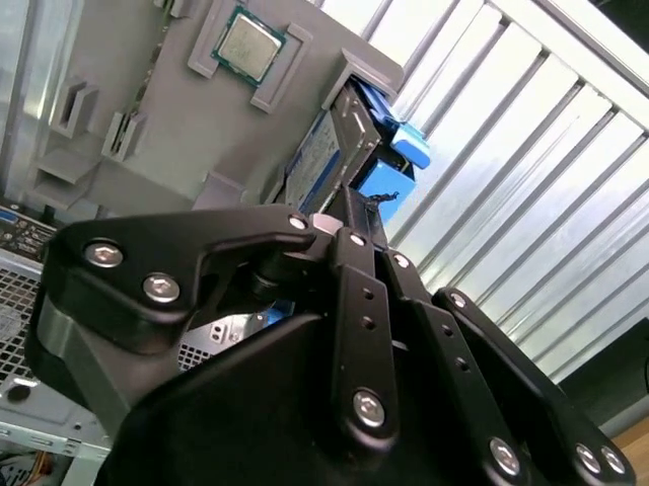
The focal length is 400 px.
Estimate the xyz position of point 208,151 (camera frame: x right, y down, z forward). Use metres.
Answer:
(-0.090, -0.070, 0.313)

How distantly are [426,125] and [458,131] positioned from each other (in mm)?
27

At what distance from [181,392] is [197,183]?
28.7 cm

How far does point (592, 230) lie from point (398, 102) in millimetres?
227

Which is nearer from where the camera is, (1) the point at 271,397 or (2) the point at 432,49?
(1) the point at 271,397

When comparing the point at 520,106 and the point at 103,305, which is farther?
the point at 520,106

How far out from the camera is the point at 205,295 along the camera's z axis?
0.097 metres

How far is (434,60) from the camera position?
29.1 cm

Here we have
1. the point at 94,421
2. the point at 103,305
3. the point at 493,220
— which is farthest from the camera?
the point at 493,220

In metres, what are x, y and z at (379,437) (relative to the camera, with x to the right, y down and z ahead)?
(0.009, 0.030, 0.060)

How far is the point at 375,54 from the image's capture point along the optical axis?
0.921 ft

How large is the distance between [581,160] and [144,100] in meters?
0.352

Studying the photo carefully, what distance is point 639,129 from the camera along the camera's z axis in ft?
1.057

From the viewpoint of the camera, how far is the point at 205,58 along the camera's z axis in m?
0.269

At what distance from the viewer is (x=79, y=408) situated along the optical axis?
9.54 inches

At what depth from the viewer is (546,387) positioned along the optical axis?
0.310 ft

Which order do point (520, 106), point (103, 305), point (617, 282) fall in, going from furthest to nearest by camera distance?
point (617, 282)
point (520, 106)
point (103, 305)

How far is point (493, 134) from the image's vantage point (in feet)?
1.053

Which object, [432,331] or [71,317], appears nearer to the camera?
[71,317]

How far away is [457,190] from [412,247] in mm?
66

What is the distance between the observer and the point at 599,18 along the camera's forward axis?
0.277m

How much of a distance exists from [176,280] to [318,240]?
5.8 centimetres

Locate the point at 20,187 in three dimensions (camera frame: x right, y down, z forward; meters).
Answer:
(-0.252, -0.044, 0.330)
